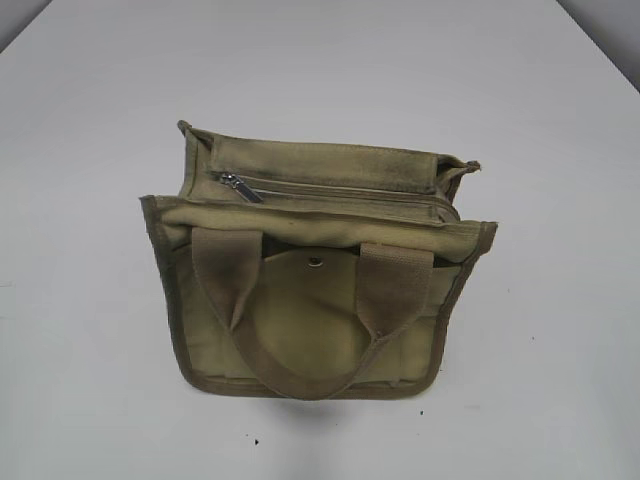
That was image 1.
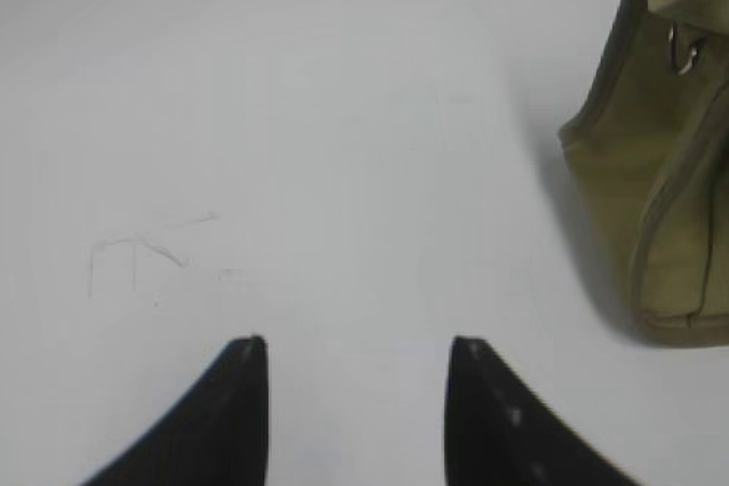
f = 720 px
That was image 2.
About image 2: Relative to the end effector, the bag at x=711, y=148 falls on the right.
